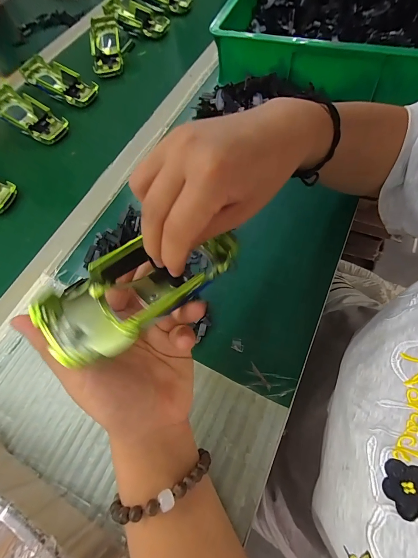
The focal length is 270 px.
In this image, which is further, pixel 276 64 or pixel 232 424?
pixel 276 64

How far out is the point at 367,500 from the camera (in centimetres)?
16.6

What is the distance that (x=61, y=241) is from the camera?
13.67 inches

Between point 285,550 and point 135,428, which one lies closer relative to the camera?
point 135,428

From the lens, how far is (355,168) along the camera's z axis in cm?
25.3

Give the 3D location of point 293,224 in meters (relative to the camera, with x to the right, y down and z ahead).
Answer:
(0.096, -0.061, 0.310)

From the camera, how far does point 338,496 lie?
19.3 centimetres

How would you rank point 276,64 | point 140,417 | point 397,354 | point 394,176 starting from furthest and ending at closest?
point 276,64, point 394,176, point 397,354, point 140,417

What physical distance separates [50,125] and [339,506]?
61.1cm

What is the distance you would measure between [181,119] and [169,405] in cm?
43.0

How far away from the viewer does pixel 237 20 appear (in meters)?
0.454

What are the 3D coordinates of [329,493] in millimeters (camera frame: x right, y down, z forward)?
(91, 162, 206)

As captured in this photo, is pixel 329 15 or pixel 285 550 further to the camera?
pixel 329 15

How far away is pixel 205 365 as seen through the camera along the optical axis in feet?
0.888

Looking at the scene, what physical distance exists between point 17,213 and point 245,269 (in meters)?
0.540

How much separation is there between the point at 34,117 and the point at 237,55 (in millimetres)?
352

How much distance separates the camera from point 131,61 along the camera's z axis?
54.9 centimetres

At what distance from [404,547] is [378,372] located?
4.05 inches

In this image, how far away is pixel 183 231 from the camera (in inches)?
6.06

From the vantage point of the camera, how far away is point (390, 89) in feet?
1.185

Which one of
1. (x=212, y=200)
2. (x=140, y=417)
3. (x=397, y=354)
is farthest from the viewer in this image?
(x=397, y=354)

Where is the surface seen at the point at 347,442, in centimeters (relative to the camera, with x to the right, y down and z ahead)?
(10.3, 12.1, 20.2)

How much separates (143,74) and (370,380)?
26.83 inches
